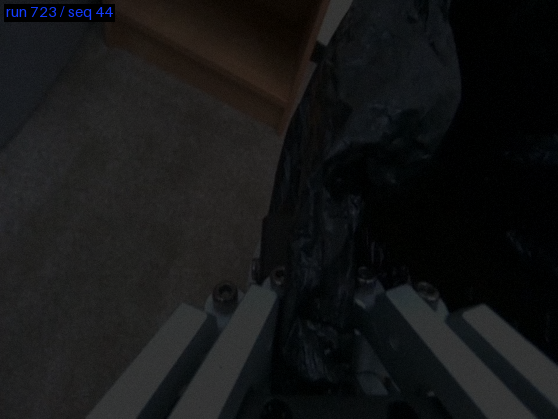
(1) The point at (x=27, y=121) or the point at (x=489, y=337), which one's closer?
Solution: The point at (x=489, y=337).
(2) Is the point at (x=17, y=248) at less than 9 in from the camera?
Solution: Nope
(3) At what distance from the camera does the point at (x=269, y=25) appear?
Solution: Roughly 28.6 in.
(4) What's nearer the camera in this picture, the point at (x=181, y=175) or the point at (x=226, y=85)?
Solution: The point at (x=181, y=175), by the look of it.
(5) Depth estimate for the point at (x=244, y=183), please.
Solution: Close to 21.5 in.
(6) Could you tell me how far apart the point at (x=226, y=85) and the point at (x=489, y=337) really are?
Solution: About 23.7 in, straight-line.
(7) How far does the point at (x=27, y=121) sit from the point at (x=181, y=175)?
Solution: Best guess: 9.3 in.
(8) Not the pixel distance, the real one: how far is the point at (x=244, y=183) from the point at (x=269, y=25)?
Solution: Roughly 14.4 in.
